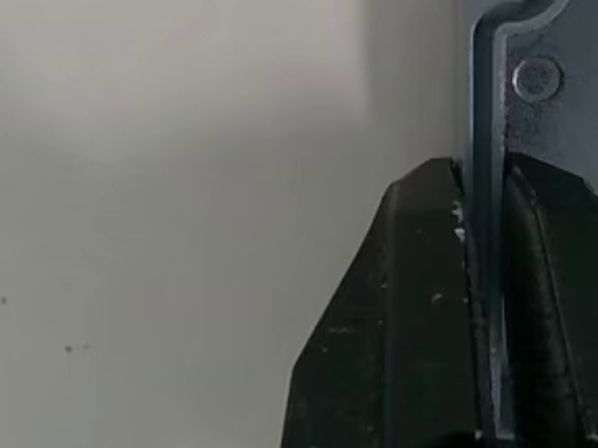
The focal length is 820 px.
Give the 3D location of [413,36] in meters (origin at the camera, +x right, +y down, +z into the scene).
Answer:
(0.014, -0.023, 0.100)

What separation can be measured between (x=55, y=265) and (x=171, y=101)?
0.027 metres

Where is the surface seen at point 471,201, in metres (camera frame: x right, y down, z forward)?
(0.018, -0.002, 0.086)

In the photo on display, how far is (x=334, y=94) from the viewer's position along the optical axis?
0.102 m

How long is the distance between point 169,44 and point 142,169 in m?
0.016

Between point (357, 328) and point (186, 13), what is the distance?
0.048 meters

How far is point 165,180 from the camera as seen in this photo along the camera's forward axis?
0.106 metres

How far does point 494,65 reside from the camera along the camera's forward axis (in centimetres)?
8.2

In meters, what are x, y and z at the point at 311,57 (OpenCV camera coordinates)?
(0.002, -0.021, 0.101)

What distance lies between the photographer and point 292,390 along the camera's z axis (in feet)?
0.220

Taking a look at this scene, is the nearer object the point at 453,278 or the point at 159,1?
the point at 453,278

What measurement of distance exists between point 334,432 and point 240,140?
0.050 meters

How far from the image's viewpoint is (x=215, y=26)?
0.099 metres

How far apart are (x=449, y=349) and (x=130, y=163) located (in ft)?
0.179

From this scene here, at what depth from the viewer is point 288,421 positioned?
0.065 m

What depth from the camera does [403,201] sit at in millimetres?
81

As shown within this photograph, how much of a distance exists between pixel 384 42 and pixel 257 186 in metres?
0.024

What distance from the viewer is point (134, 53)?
10.1 centimetres

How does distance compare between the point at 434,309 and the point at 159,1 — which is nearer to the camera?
the point at 434,309

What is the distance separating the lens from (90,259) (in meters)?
0.110
